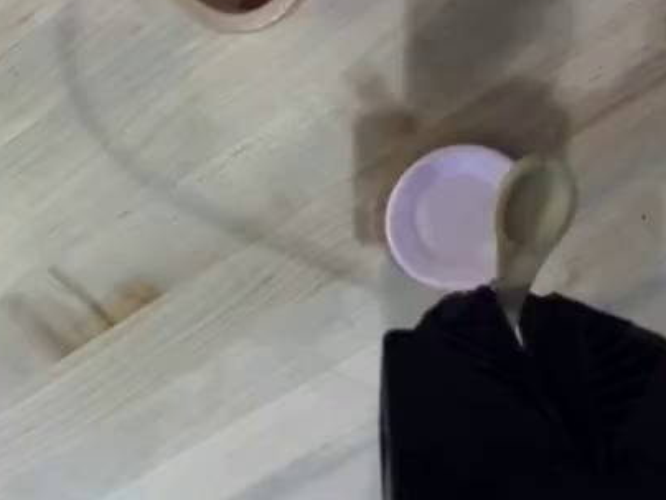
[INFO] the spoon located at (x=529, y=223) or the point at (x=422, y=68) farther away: the point at (x=422, y=68)
